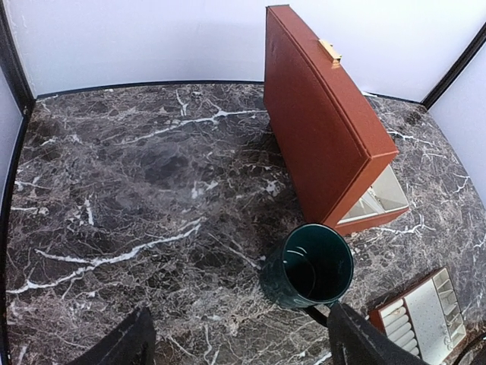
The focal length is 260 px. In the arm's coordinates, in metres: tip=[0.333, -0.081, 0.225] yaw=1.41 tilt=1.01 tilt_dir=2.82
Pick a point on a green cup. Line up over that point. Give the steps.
Green cup: at (307, 273)
Spot straight below the gripper: (195, 329)
Error right in the image ~ 0.144 m
Error up in the image ~ 0.071 m
Image right, in the arm's axes = (cos(yaw), sin(yaw)) = (cos(1.41), sin(1.41)) = (0.160, 0.987)
Image up, in the arm's axes = (-sin(yaw), cos(yaw)) = (-0.987, 0.160)
Move = error right * image right + error up * image up = 0.144 * (0.160, 0.987) + 0.071 * (-0.987, 0.160) = (-0.047, 0.153) m
Target = tip + move = (0.333, -0.081) + (-0.047, 0.153) = (0.286, 0.072) m
Length of the move = sqrt((-0.047)**2 + 0.153**2) = 0.160 m
Already lined up (within 0.02 m)? 0.160 >= 0.02, so no
